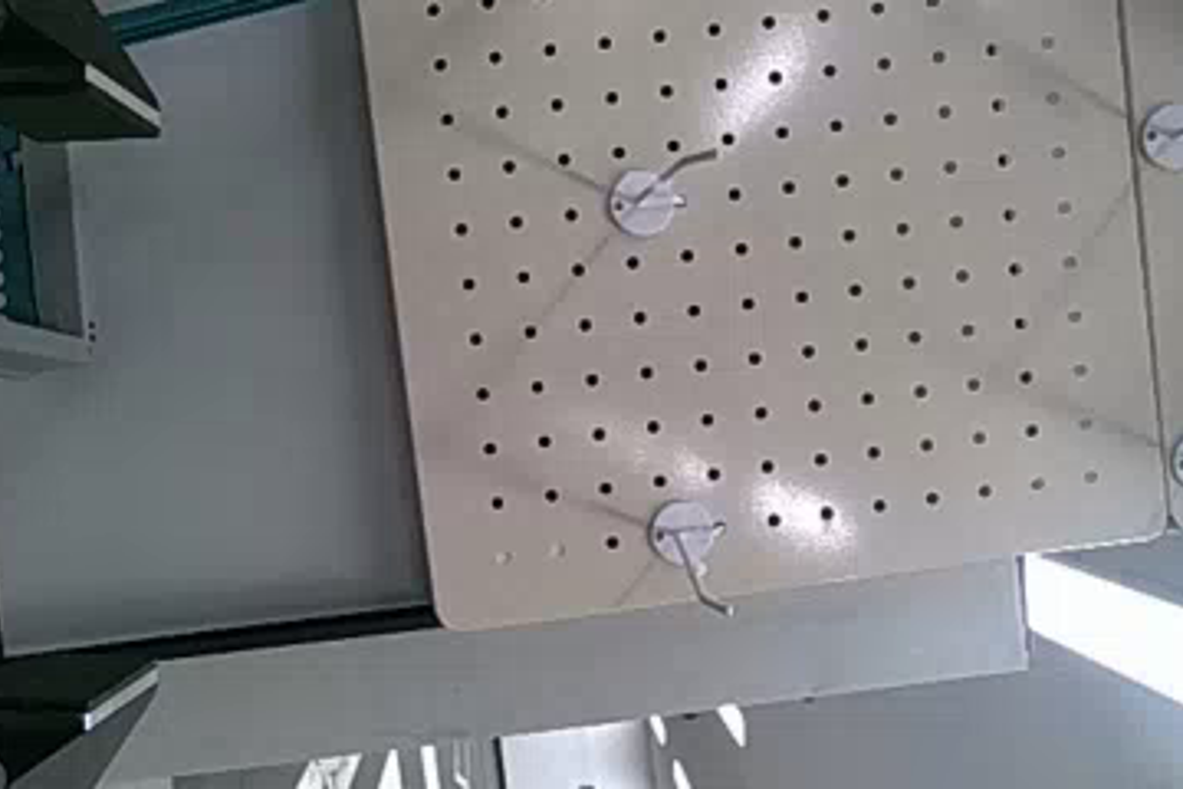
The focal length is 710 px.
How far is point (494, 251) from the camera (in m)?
0.38
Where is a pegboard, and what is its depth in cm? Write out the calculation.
Location: (849, 363)
Edges: (400, 317), (1134, 229)
Apparent size = sqrt((1134 - 400)**2 + (317 - 229)**2) = 739 px
True size ~ 39.3 cm
Depth = focal length * true size / apparent size = 710 * 39.3 / 739 = 37.8 cm
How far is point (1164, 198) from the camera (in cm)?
37.4
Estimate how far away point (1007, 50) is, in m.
0.37
